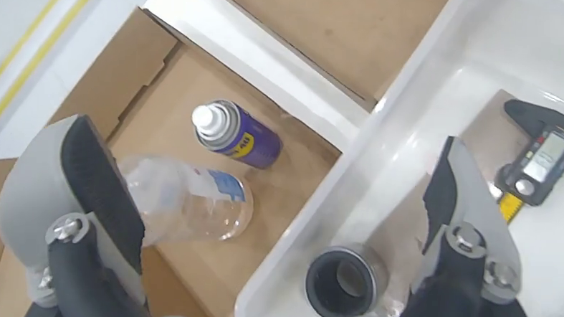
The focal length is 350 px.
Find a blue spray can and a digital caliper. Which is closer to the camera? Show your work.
Blue spray can: pixel (237, 136), depth: about 27.8 cm
Digital caliper: pixel (543, 161), depth: about 25.3 cm
Depths: 25.3 < 27.8
Closer: digital caliper
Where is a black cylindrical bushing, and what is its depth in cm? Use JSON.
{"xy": [344, 283], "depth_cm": 28.2}
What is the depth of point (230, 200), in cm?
30.1
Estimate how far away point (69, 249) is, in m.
0.08
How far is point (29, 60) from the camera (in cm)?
213.9
